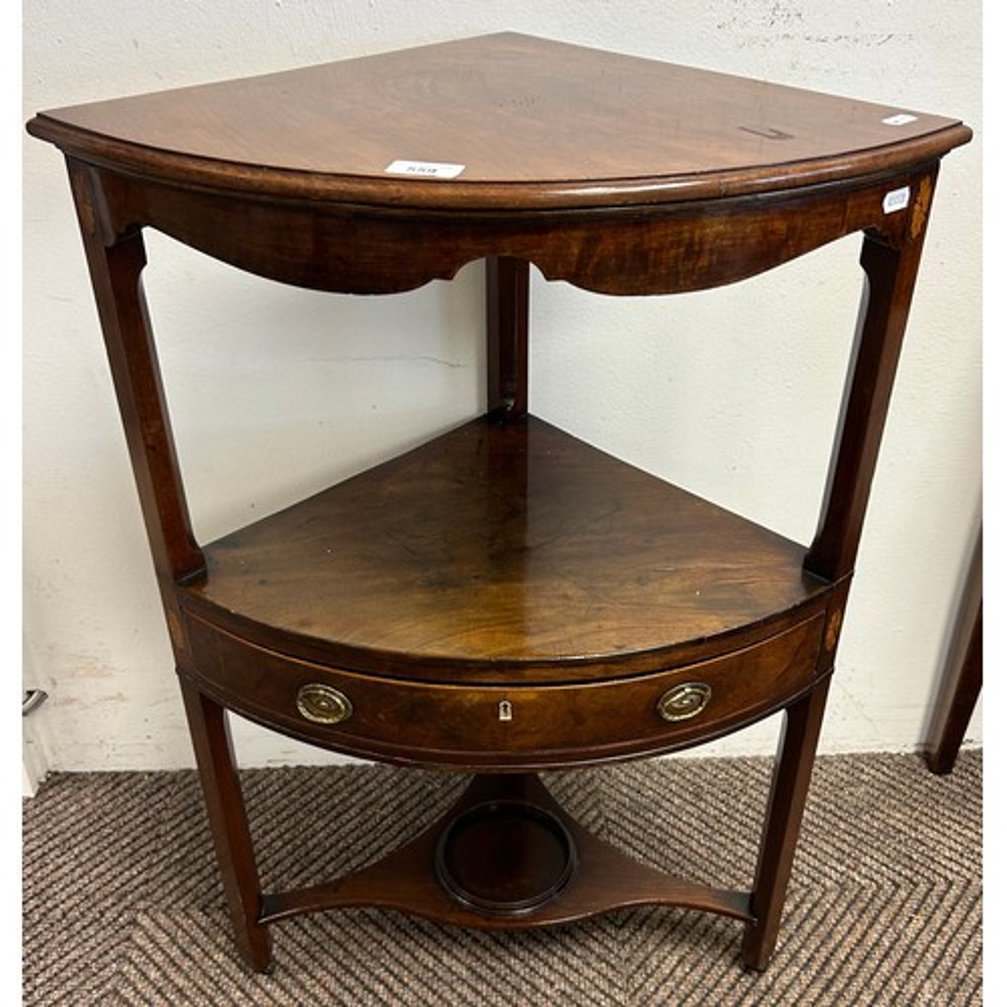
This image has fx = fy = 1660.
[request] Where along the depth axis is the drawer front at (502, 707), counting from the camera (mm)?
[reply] I'd estimate 1283 millimeters.
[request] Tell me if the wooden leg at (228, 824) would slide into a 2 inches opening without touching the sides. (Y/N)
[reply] Y
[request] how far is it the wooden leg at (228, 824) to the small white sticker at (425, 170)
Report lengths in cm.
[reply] 68 centimeters or so.
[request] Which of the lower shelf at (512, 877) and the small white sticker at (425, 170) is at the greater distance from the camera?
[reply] The lower shelf is farther.
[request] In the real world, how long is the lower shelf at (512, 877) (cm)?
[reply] It's 47 centimeters long.
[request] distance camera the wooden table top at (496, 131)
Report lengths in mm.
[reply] It's roughly 1174 millimeters from the lens.
